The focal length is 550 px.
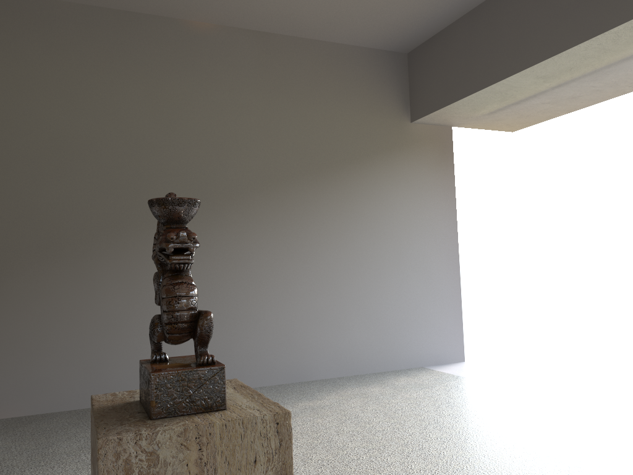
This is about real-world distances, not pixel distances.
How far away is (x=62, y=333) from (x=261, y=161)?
2020mm

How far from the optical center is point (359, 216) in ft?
16.3

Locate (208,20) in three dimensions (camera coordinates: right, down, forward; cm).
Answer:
(-89, -173, 449)

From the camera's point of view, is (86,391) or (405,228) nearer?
(86,391)

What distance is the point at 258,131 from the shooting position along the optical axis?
183 inches

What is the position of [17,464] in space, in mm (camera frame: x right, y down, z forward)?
(-1516, 1177, 2781)

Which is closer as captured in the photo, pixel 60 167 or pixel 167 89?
pixel 60 167

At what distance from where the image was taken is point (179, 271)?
37.3 inches

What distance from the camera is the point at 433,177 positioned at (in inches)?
210

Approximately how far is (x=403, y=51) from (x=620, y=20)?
2.29 m

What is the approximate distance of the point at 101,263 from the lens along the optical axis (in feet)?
13.3

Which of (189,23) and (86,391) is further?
(189,23)

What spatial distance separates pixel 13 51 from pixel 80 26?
513mm

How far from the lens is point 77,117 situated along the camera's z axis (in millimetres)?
4066

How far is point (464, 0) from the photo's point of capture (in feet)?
14.1

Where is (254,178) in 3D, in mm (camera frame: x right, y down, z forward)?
(-520, -448, 4590)

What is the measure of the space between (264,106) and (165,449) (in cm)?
413

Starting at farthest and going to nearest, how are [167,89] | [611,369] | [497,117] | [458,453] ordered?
[497,117]
[611,369]
[167,89]
[458,453]

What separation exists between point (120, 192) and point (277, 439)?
3.63 meters

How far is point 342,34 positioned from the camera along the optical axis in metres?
4.85

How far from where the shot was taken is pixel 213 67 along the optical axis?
4.52 meters

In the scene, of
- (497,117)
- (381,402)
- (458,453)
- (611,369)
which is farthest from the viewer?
(497,117)

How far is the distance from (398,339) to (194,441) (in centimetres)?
437
